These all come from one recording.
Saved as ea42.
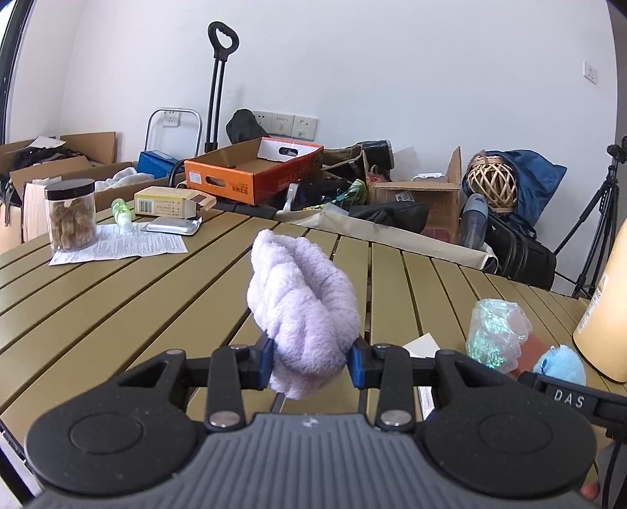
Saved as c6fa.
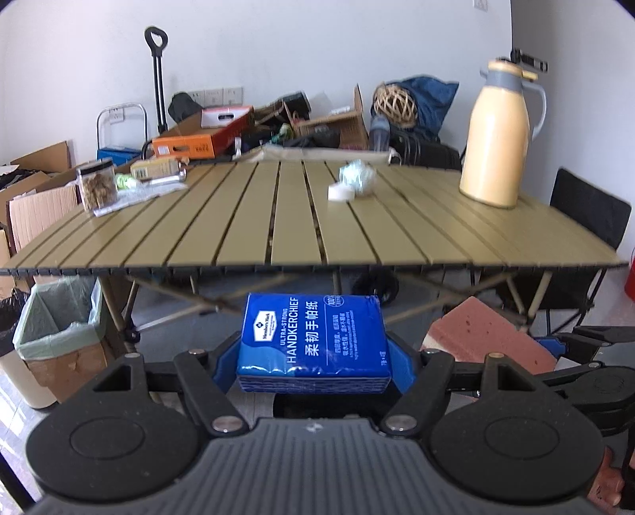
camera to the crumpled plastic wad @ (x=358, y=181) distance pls 47.8 cm
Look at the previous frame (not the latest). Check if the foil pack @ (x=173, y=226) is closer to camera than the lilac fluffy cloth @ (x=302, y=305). No
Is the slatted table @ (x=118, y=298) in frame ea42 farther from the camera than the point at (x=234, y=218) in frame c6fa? No
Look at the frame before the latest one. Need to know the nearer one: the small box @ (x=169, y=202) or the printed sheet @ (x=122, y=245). The printed sheet
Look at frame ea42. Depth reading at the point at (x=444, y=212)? 64.9 cm
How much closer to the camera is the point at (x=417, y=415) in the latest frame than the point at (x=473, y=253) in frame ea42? 48.8 cm
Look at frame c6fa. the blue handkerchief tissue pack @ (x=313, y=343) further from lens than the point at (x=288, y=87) No
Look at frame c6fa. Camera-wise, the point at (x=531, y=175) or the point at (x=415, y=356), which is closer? The point at (x=415, y=356)
